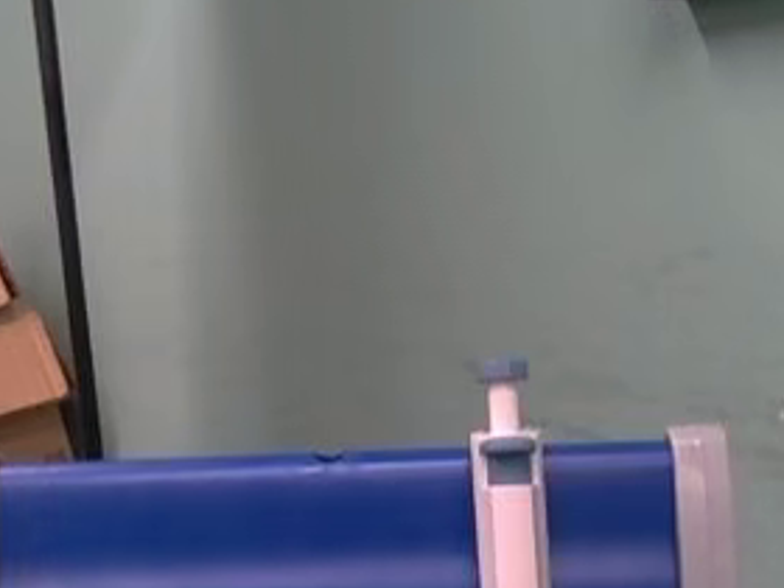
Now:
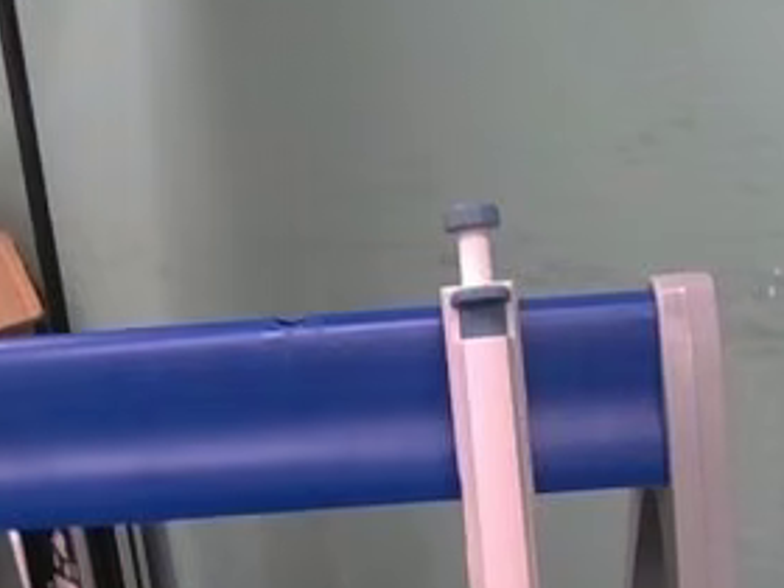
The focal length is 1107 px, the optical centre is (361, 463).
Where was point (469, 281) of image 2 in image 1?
[497, 430]
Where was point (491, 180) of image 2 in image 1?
[513, 305]
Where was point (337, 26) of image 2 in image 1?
[369, 139]
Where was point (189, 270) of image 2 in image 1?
[214, 359]
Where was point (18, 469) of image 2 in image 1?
[65, 587]
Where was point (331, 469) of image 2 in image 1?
out of view
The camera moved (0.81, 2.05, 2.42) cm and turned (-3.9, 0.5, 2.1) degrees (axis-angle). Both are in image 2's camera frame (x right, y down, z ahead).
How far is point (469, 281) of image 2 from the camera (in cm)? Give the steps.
In image 1: (497, 430)
Lens distortion: small
Without the rotation = (497, 430) rotated by (3.9, -0.5, -2.1) degrees = (485, 350)
Disparity in y = 350 − 281 = 69 px
Pixels from centre = 350 − 463 = -113 px
Depth = (focal length × move down − pixels from centre × move ahead) / disparity = (1107 × 2.05 − (-113) × 2.42) / 69 = (2269.35 − (-273.46)) / 69 = 2542.81 / 69 = 36.9 cm
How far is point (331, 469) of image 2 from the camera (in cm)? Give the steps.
In image 1: out of view, so can't triangulate
Estimated depth ≈ 38.6 cm
